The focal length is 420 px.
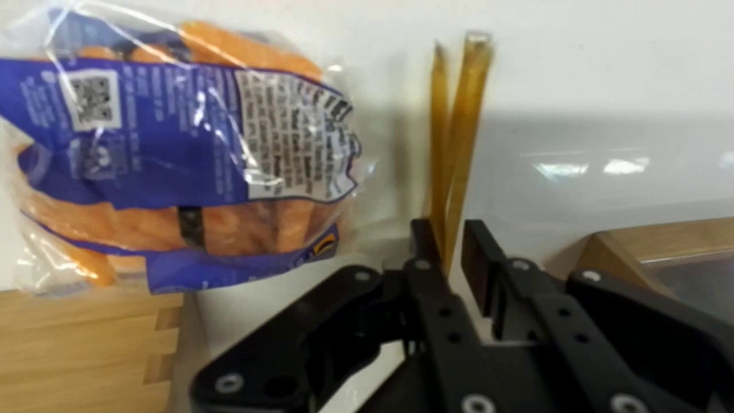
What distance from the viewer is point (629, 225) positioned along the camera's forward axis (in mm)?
209

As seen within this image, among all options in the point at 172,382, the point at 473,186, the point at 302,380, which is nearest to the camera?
the point at 302,380

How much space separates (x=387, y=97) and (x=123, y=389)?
12.0 cm

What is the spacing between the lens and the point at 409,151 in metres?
0.155

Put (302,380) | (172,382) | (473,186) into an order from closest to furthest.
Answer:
1. (302,380)
2. (172,382)
3. (473,186)

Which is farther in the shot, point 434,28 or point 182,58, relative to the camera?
point 434,28

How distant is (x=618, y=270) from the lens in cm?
19.3

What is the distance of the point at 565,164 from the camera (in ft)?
0.581

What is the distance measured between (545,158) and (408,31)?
0.080 meters

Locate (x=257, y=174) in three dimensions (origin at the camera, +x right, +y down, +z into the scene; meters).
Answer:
(-0.030, -0.009, 0.110)

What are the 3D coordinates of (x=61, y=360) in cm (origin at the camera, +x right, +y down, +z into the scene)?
(-9.3, 4.6, 12.7)

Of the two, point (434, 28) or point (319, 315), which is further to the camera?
point (434, 28)

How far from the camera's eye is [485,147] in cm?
16.3

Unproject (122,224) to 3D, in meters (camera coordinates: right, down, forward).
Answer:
(-0.064, 0.004, 0.109)

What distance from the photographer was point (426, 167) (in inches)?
6.36

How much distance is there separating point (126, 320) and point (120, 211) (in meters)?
0.053

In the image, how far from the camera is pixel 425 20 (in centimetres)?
13.0

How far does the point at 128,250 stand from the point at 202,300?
6.2 cm

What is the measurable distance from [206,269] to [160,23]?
0.226 ft

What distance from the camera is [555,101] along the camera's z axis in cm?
15.8

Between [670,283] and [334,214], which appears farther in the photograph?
[670,283]

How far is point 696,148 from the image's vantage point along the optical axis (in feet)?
0.621

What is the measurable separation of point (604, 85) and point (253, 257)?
142 millimetres
